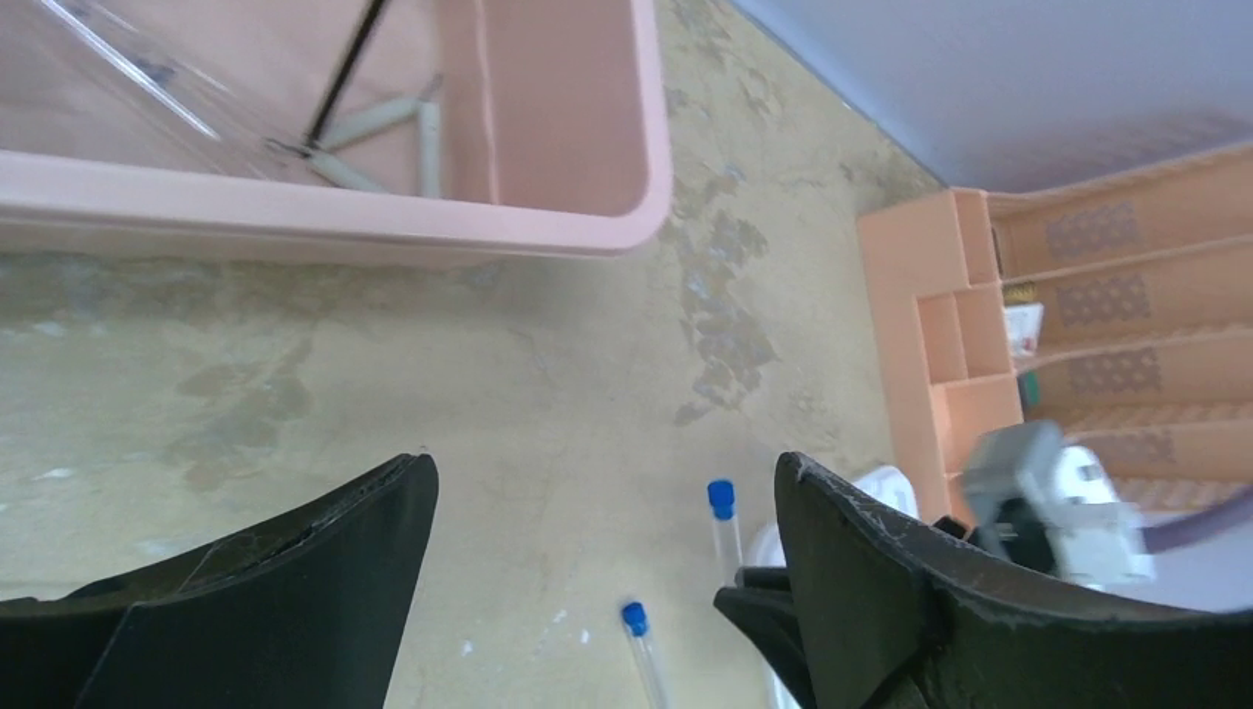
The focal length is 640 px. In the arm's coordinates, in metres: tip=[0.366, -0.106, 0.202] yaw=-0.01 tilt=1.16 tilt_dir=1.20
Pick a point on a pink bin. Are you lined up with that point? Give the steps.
Pink bin: pixel (545, 65)
Where the gripper would land if lowered straight down: (359, 475)
Offset right in the image ~ 0.033 m
Offset up in the image ~ 0.171 m
Image right, in the arm's axes = (cos(yaw), sin(yaw)) = (cos(-0.01), sin(-0.01)) = (1.000, -0.010)
Image up, in the arm's axes = (-sin(yaw), cos(yaw)) = (0.010, 1.000)
Move = offset right * image right + offset up * image up = 0.033 * (1.000, -0.010) + 0.171 * (0.010, 1.000) = (0.035, 0.171) m
Target = tip + move = (0.366, -0.106) + (0.035, 0.171) = (0.401, 0.065) m
Length of the move = sqrt(0.035**2 + 0.171**2) = 0.175 m
Lined up (within 0.02 m)? 0.175 >= 0.02, so no
